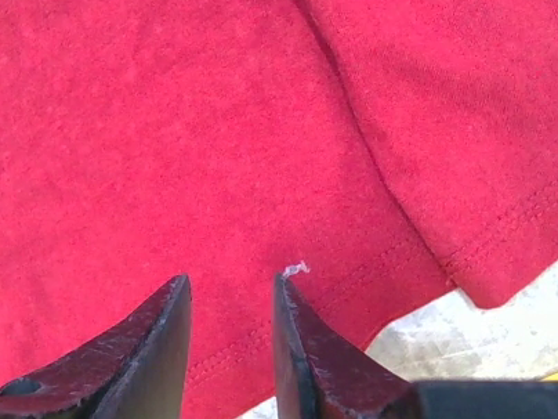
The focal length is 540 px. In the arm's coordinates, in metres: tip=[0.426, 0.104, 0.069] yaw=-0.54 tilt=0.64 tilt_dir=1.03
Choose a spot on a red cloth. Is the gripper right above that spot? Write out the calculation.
Red cloth: at (69, 100)
Going straight down, the gripper lands at: (235, 238)
Gap right in the picture ≈ -0.058 m
Gap up in the picture ≈ 0.049 m
Picture right, in the arm's axes = (cos(yaw), sin(yaw)) = (cos(-0.54), sin(-0.54)) = (0.858, -0.514)
Picture up, in the arm's axes = (-sin(yaw), cos(yaw)) = (0.514, 0.858)
Move = gap right × picture right + gap up × picture up = -0.058 × (0.858, -0.514) + 0.049 × (0.514, 0.858) = (-0.025, 0.072) m
New position = tip + move = (0.426, 0.104) + (-0.025, 0.072) = (0.401, 0.176) m
Distance to move = √((-0.025)² + 0.072²) = 0.076 m
Lined up (within 0.02 m)? 0.076 ≥ 0.02, so no
